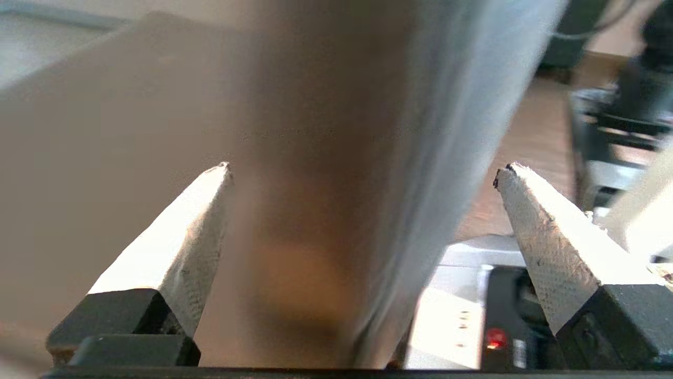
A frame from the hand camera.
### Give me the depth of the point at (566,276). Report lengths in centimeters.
It's about 9.3 centimeters away.

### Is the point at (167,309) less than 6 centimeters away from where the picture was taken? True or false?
false

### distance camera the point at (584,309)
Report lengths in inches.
About 3.4 inches from the camera.

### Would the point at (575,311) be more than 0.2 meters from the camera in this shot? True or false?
false

